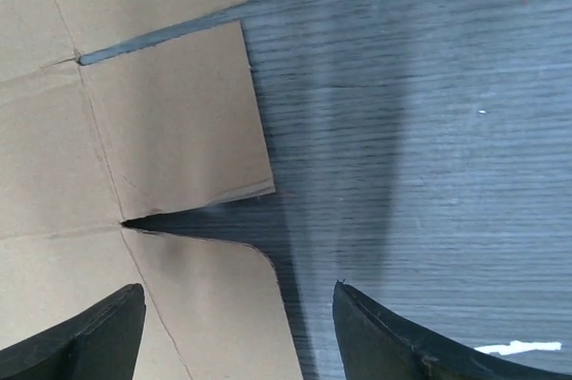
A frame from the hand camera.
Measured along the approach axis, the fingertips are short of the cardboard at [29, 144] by 48 mm.
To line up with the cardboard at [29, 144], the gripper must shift left.
